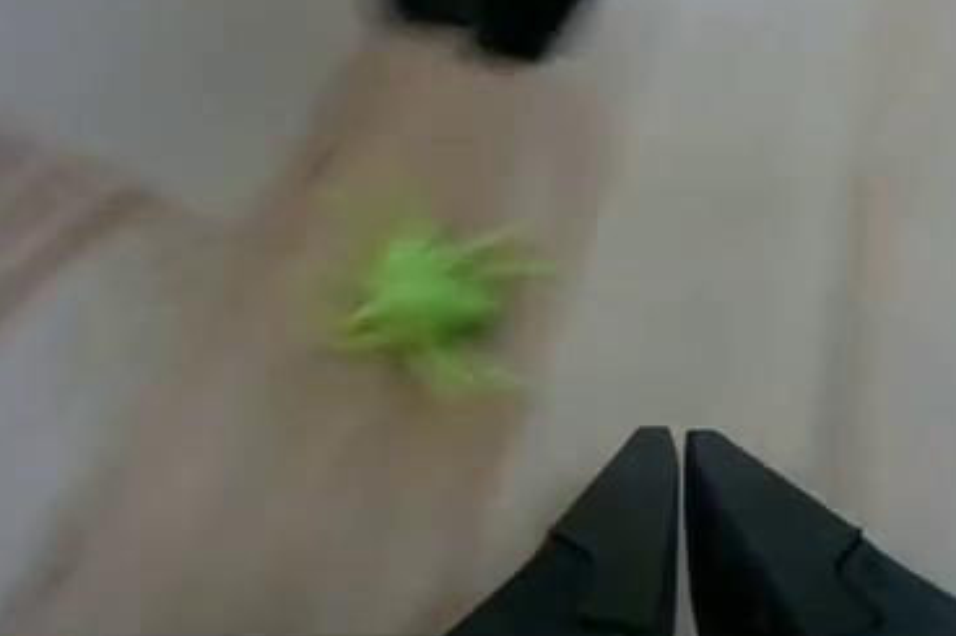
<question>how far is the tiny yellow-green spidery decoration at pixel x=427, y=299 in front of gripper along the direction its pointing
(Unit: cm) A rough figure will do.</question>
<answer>1 centimeter</answer>
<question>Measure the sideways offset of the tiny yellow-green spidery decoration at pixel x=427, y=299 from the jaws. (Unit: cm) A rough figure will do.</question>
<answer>left 3 centimeters</answer>
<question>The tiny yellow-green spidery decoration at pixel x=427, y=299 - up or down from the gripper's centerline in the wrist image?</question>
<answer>up</answer>
